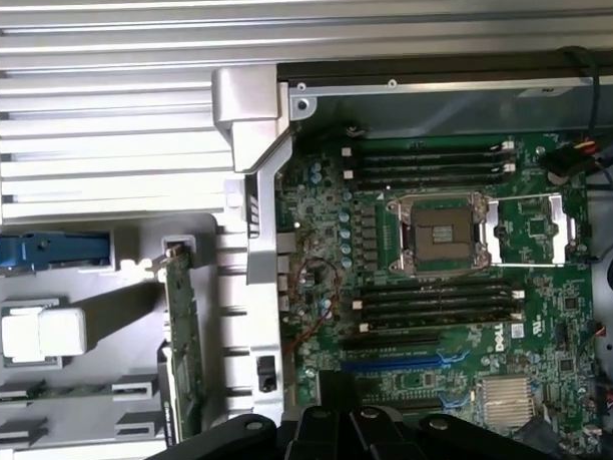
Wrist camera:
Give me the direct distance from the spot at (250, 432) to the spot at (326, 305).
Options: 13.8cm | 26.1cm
26.1cm
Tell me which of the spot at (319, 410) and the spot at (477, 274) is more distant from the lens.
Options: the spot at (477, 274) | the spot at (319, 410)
the spot at (477, 274)
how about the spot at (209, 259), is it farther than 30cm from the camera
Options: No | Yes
Yes
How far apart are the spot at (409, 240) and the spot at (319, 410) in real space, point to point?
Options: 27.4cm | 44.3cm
27.4cm
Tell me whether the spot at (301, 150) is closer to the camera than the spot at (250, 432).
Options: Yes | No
No
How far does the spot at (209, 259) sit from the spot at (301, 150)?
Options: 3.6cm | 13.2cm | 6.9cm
13.2cm
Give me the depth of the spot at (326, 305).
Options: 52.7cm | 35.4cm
35.4cm
